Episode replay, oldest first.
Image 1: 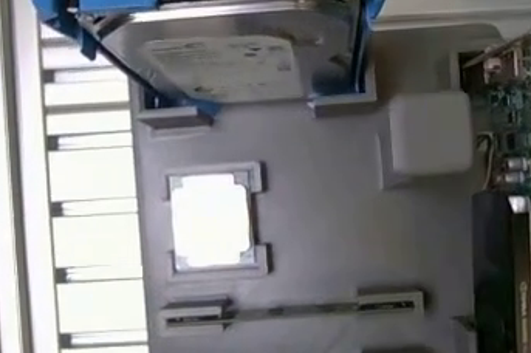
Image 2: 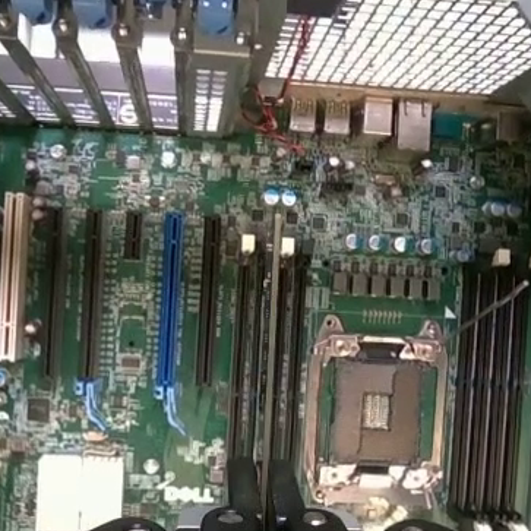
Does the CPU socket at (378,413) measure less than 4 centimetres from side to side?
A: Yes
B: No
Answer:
B: No
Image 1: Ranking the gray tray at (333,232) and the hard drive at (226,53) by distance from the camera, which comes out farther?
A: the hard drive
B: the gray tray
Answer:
B: the gray tray
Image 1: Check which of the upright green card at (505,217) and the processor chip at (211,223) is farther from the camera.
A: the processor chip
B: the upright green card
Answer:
A: the processor chip
